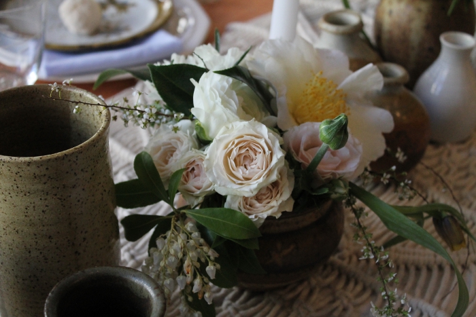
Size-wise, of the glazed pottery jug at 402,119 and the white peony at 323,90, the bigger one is the white peony.
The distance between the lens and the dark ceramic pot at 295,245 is 68.7 cm.
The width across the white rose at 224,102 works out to 6.4 cm.
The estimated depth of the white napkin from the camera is 103.2 cm.
